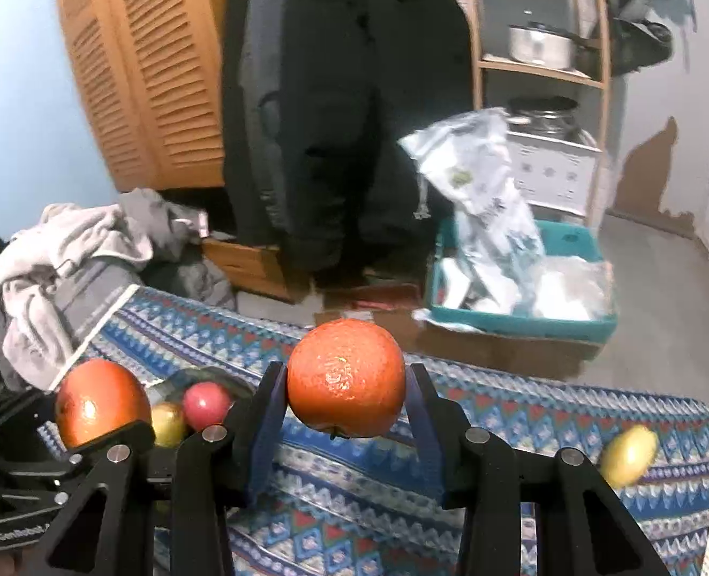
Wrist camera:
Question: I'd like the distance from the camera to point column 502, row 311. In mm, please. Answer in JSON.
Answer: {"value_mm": 527}

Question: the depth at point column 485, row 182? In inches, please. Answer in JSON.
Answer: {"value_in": 21.5}

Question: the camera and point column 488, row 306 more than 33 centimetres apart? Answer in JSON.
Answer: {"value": true}

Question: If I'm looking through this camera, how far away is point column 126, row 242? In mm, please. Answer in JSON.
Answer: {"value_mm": 633}

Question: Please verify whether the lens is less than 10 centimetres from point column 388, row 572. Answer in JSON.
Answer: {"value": false}

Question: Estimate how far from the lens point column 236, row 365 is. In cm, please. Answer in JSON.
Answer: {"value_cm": 47.1}

